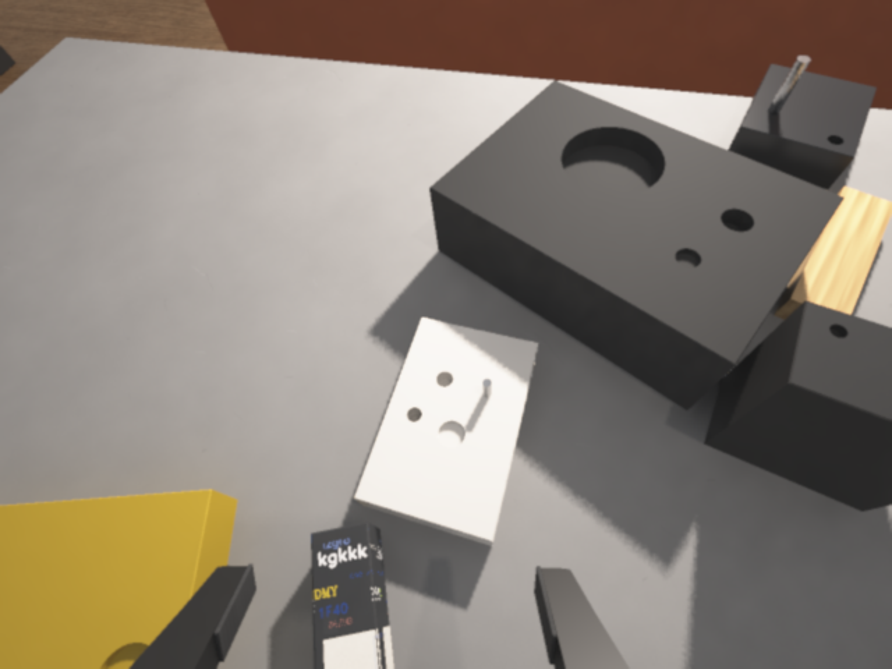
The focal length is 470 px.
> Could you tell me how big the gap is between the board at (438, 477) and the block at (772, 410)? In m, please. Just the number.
0.085
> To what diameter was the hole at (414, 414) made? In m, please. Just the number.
0.007
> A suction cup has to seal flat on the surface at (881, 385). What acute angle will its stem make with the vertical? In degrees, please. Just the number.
0
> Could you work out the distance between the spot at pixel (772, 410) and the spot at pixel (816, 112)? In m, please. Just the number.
0.230
